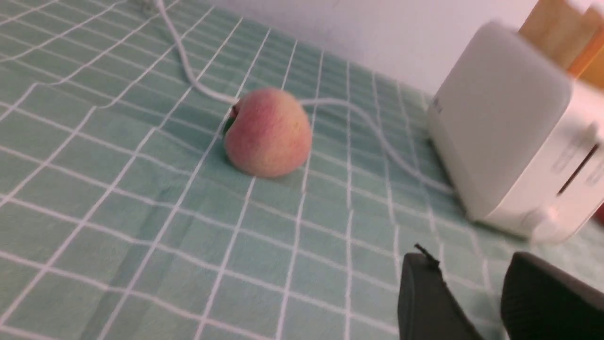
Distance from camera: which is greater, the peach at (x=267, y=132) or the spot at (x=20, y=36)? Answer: spot at (x=20, y=36)
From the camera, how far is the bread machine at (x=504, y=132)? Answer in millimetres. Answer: 429
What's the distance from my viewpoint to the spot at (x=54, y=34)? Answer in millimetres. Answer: 427
